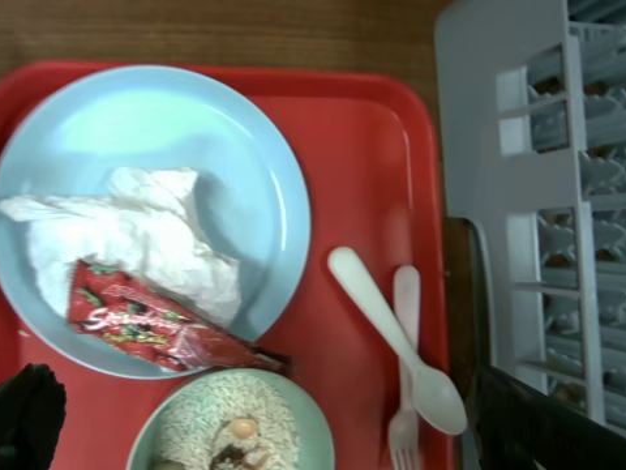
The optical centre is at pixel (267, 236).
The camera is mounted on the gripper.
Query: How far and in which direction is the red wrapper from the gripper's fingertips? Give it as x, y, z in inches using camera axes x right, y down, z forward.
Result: [-2.5, 0.6, 5.7]
